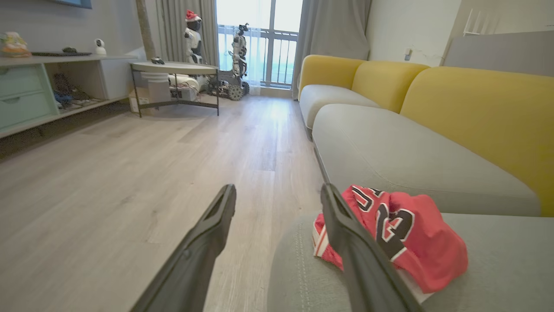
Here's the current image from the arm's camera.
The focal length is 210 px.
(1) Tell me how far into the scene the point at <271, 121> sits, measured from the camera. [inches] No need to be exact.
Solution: 89 inches.
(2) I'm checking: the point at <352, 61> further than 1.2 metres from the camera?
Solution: Yes.
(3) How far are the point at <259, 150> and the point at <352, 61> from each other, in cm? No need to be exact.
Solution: 180 centimetres.
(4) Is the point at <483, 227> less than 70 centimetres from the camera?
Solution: Yes.
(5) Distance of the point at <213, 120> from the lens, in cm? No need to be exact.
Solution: 214 centimetres.
